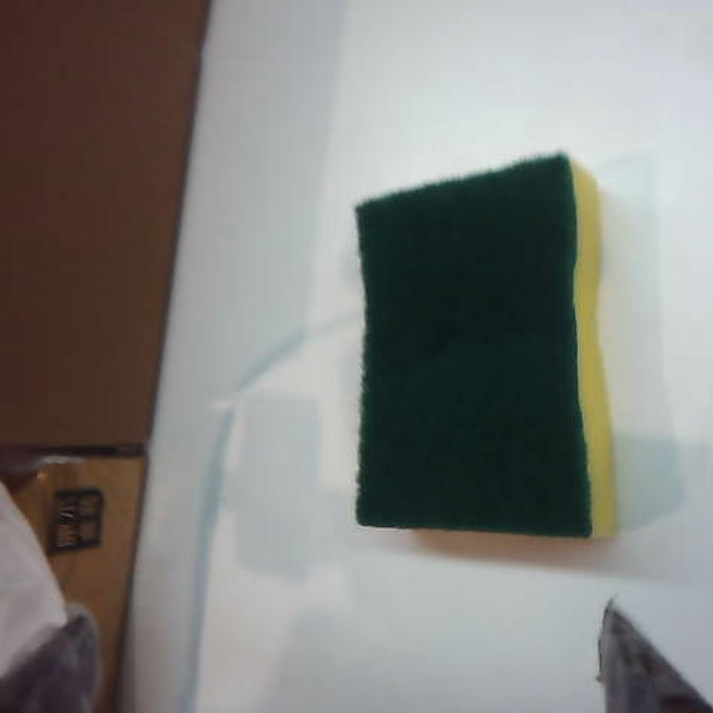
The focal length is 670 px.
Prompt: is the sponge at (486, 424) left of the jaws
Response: no

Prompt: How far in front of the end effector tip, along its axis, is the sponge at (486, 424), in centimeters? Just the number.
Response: 8.8

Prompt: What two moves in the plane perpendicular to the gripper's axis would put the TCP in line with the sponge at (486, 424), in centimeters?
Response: 2.7 right, then 3.3 down

